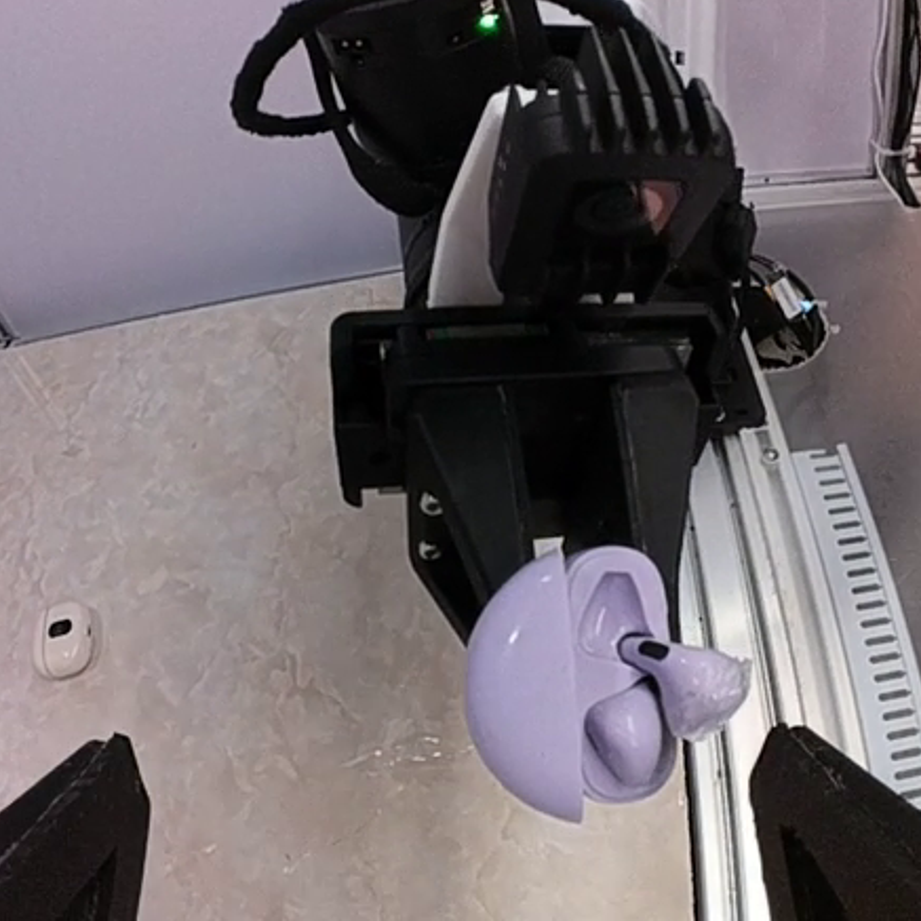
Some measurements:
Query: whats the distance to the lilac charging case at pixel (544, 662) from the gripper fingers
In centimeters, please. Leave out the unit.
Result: 2.7
